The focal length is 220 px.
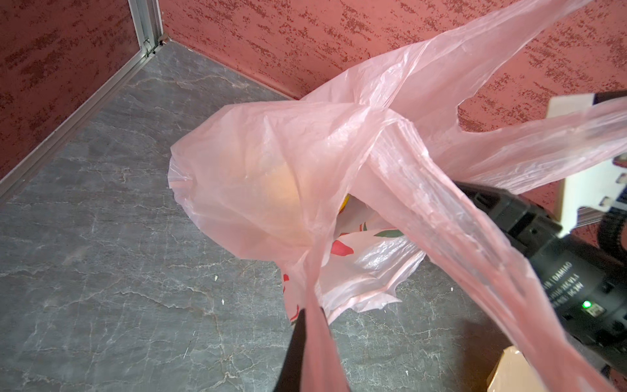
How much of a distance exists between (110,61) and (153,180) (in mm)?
256

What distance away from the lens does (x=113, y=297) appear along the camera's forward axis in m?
0.24

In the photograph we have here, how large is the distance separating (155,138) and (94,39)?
183mm

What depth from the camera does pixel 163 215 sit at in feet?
0.97

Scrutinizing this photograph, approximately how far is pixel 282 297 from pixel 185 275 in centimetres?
12.7

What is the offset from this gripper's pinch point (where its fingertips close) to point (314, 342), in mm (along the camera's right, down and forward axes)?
(2, -5, -21)

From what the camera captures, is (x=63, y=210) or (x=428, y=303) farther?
(x=428, y=303)

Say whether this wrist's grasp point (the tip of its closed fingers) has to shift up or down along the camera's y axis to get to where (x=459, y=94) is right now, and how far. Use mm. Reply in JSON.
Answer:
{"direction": "up", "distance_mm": 127}

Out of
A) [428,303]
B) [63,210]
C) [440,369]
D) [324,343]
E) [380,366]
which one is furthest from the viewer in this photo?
[428,303]

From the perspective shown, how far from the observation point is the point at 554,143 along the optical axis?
0.491 feet

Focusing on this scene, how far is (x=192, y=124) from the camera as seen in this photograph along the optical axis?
0.37 meters

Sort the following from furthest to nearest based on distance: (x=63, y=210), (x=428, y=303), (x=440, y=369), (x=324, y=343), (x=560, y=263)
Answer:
(x=428, y=303) → (x=440, y=369) → (x=63, y=210) → (x=560, y=263) → (x=324, y=343)

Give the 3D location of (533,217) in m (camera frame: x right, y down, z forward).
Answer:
(0.142, 0.014, 0.141)

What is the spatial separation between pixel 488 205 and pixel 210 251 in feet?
0.99

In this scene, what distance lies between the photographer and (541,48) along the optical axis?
0.36 m

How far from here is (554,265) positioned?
0.14 metres

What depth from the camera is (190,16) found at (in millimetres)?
415

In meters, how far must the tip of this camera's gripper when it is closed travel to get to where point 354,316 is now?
0.28

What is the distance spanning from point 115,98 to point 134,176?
0.439 feet

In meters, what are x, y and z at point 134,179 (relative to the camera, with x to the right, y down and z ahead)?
(-0.242, -0.019, 0.301)

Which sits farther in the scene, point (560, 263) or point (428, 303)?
point (428, 303)

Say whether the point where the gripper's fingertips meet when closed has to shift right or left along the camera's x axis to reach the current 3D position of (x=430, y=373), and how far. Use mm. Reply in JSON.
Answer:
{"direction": "right", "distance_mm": 185}

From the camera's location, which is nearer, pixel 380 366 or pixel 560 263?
pixel 560 263

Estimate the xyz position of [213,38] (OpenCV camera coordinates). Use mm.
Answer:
(-196, -292, 442)

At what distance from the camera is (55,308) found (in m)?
0.22

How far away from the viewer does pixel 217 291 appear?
281mm

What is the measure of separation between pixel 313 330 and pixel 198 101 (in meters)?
0.43
